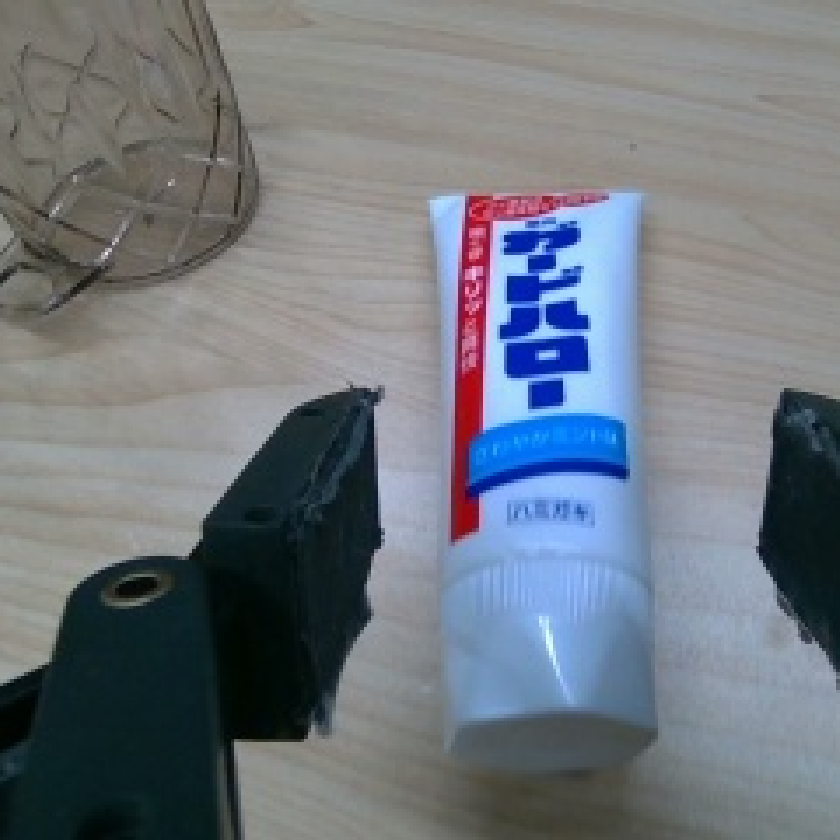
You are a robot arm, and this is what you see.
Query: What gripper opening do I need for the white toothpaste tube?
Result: approx. 3.7 cm
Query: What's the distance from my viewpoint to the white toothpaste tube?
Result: approx. 12.4 cm
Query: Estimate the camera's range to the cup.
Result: approx. 16.8 cm
